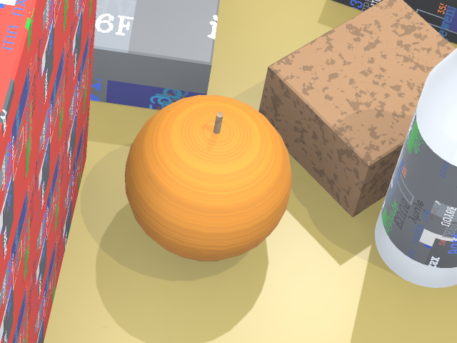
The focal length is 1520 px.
(1) Is the spot at (51, 213) located more distant from the camera compared to the spot at (78, 201)?
Solution: No
(2) What's the distance to the spot at (122, 321) from the camera position?
Solution: About 58.4 centimetres
(3) how far apart the spot at (51, 213) and the spot at (38, 336)
Solution: About 5.6 centimetres
